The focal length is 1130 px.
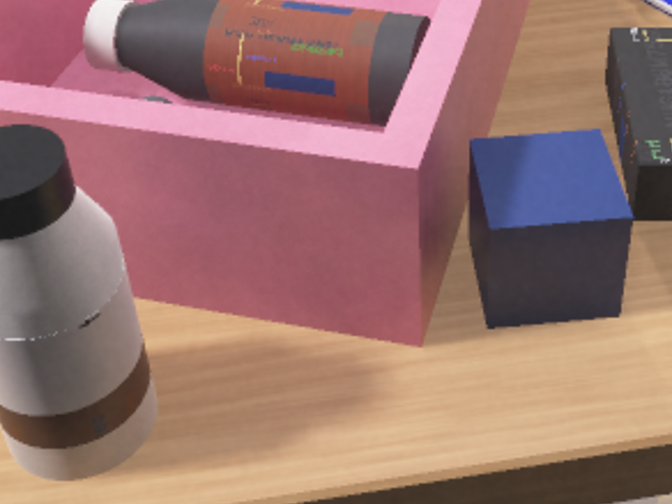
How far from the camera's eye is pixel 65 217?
29.4 cm

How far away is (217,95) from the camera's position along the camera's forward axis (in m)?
0.446

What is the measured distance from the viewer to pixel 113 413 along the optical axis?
1.089 feet

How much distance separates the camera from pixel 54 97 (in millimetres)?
353

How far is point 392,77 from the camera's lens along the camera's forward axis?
1.366 feet

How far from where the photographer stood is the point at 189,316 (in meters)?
0.386

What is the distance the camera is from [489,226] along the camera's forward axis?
1.128 ft

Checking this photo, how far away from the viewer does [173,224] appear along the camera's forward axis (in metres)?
0.363
